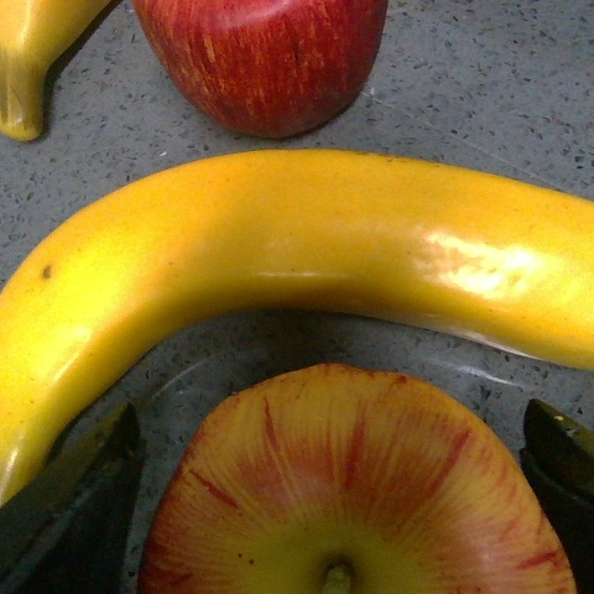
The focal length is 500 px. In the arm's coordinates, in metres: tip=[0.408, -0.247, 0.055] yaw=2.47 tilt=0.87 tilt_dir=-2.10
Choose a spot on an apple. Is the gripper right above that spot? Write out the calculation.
Apple: at (353, 496)
Where the gripper would land: (321, 408)
Offset right in the image ≈ 0.006 m
Offset up in the image ≈ -0.016 m
Image right, in the arm's axes = (cos(yaw), sin(yaw)) = (cos(2.47), sin(2.47)) = (-0.783, 0.622)
Image up, in the arm's axes = (-sin(yaw), cos(yaw)) = (-0.622, -0.783)
Move = offset right × image right + offset up × image up = 0.006 × (-0.783, 0.622) + (-0.016) × (-0.622, -0.783) = (0.005, 0.016) m
Goal = tip + move = (0.408, -0.247) + (0.005, 0.016) = (0.413, -0.231) m
Distance to move = √(0.005² + 0.016²) = 0.017 m
Lined up (within 0.02 m)? 0.017 < 0.02, so yes
